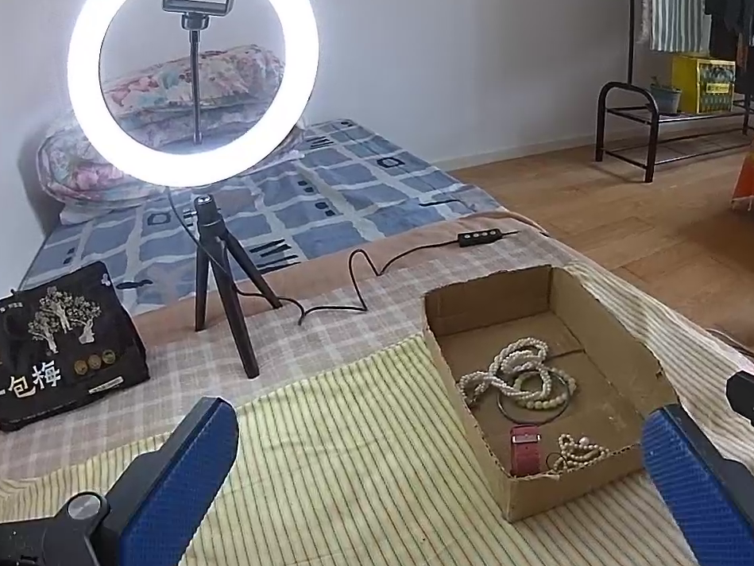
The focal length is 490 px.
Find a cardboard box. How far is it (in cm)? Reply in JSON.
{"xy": [475, 317], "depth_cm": 55.3}
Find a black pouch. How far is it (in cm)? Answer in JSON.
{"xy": [56, 346], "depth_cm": 43.0}
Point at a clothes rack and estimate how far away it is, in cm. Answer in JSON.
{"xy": [661, 120], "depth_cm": 185.7}
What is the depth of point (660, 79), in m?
2.045
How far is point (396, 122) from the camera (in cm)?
186.5
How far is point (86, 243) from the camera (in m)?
0.905
